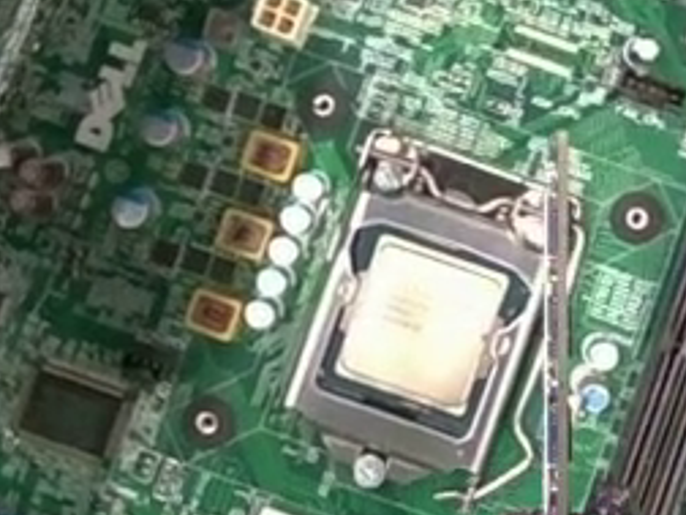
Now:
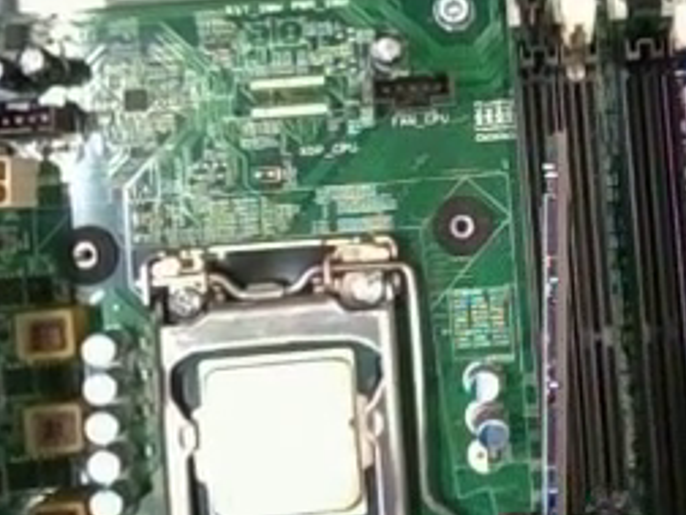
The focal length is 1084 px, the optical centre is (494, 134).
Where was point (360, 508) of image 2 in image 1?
[459, 408]
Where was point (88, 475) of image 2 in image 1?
[252, 283]
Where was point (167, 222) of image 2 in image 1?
[400, 108]
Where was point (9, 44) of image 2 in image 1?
out of view
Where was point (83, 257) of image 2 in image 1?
[320, 106]
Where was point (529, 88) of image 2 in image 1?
out of view
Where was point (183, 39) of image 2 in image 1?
out of view
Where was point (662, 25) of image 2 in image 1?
out of view
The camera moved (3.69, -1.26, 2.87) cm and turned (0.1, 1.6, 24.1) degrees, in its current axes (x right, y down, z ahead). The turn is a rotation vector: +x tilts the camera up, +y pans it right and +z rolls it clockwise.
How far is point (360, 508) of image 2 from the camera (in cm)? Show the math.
In image 1: (459, 408)
Lens distortion: small
Without the rotation = (459, 408) rotated by (-0.1, -1.6, -24.1) degrees = (545, 407)
Parallax in x = 545 - 360 = 185 px
Pixels from centre = 545 - 494 = 51 px
Depth = (focal length * move right - pixels from centre * move ahead) / parallax = (1084 * 3.69 - 51 * 2.87) / 185 = (3999.96 - 146.37) / 185 = 3853.59 / 185 = 20.8 cm
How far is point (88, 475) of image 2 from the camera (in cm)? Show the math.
In image 1: (252, 283)
Lens distortion: small
Without the rotation = (252, 283) rotated by (-0.1, -1.6, -24.1) degrees = (304, 378)
Parallax in x = 304 - 88 = 216 px
Pixels from centre = 304 - 494 = -190 px
Depth = (focal length * move right - pixels from centre * move ahead) / parallax = (1084 * 3.69 - (-190) * 2.87) / 216 = (3999.96 - (-545.3)) / 216 = 4545.26 / 216 = 21.0 cm
